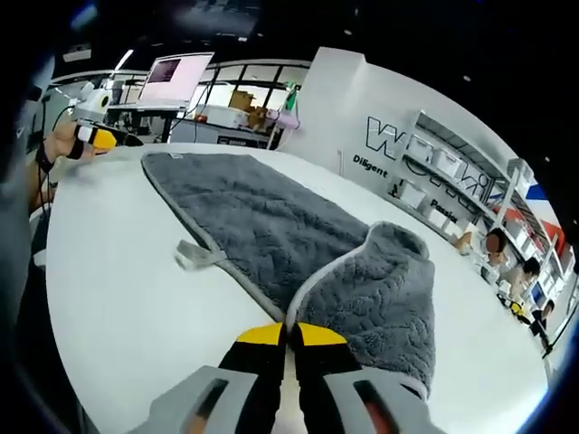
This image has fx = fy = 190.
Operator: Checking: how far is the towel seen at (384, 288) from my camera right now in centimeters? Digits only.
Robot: 16
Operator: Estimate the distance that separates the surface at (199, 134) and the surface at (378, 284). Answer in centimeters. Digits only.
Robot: 243
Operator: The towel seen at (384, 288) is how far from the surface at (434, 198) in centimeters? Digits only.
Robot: 270
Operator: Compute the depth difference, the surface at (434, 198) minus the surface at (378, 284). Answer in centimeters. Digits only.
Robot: 187
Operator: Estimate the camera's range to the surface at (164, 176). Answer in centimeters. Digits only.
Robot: 24
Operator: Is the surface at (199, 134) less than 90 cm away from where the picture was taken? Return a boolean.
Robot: False
